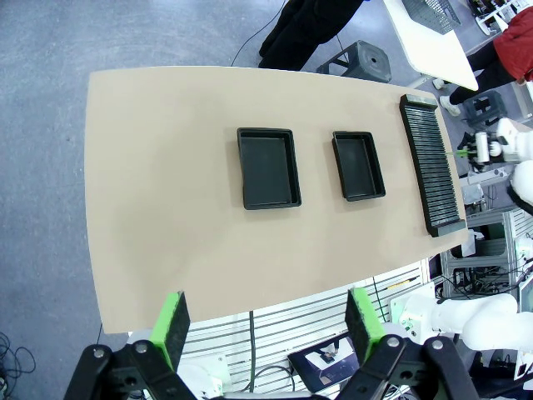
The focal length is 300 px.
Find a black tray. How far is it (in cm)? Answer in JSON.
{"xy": [271, 187], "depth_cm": 70.4}
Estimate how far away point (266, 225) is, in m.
0.69
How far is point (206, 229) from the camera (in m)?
0.64
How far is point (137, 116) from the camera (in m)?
0.61
